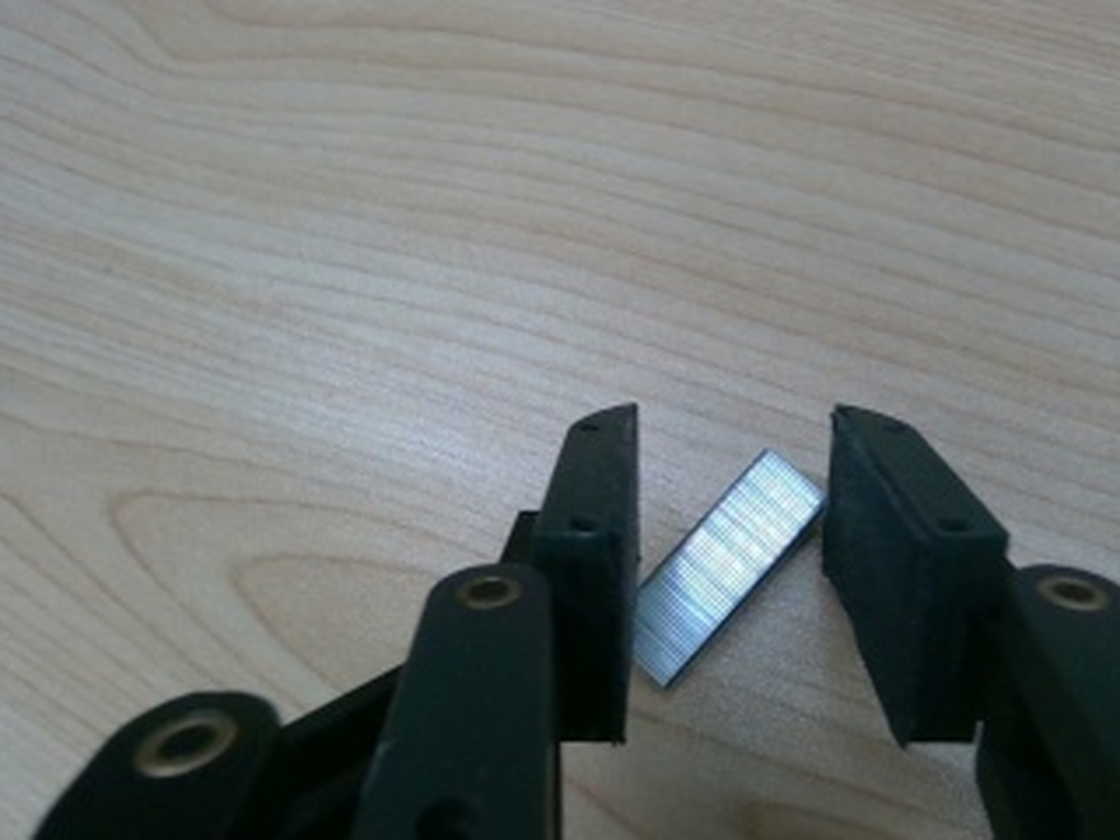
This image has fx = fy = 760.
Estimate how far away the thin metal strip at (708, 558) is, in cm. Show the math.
Physical size ≈ 1.1 cm
Edge pixels: (687, 540), (747, 593)
Apparent size = √((747 − 687)² + (593 − 540)²) = 80 px
Depth = focal length × physical size ÷ apparent size = 760 × 1.1 ÷ 80 = 10.5 cm
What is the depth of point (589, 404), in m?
0.127
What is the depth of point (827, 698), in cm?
10.6
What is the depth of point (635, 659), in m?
0.111
